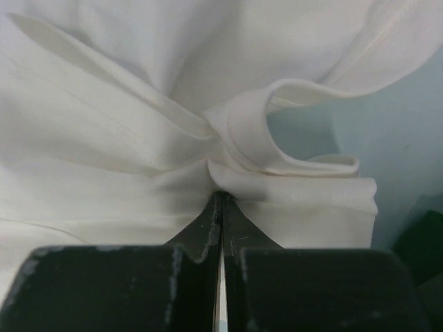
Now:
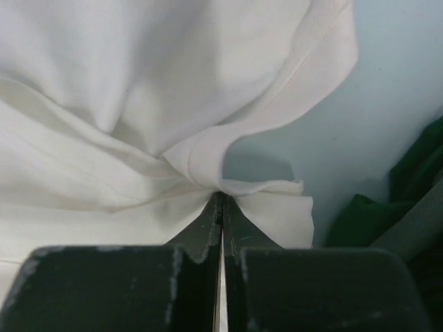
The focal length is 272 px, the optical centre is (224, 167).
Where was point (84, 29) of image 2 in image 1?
[148, 28]
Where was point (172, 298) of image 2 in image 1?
on the gripper
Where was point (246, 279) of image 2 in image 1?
on the gripper
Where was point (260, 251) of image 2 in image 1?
on the gripper
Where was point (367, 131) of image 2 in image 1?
out of view
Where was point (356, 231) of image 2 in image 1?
[427, 250]
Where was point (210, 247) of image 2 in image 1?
on the gripper
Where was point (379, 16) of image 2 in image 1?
out of view
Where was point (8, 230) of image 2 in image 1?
[65, 228]
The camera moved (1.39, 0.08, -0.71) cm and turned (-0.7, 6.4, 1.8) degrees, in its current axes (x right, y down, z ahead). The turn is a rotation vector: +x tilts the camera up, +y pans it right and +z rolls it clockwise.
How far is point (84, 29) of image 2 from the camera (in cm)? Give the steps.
Same point in image 1: (148, 28)
Lens distortion: small
Corrected for the turn = (148, 28) rotated by (0.7, -6.4, -1.8) degrees = (109, 21)
Shift in x = 109 - 84 = 25 px
Pixels from centre = 109 - 224 = -115 px
Depth = (focal length × move right - pixels from centre × move ahead) / shift = (272 × 1.39 - (-115) × (-0.71)) / 25 = (378.08 - 81.65) / 25 = 296.43 / 25 = 11.9 cm
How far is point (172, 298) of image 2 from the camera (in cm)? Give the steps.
Same point in image 1: it moves with the camera, so can't triangulate
Depth by eye ≈ 3.1 cm
